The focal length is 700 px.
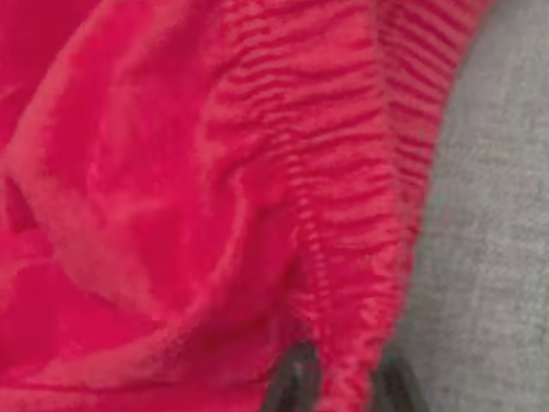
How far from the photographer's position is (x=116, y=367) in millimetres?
107

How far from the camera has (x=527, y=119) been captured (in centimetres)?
10.7

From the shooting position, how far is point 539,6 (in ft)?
0.371

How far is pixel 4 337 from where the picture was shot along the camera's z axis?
0.119m

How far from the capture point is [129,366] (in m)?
0.105

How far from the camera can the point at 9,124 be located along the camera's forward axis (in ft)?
0.385

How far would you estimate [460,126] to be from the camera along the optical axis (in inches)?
4.33

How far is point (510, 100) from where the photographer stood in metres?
0.109
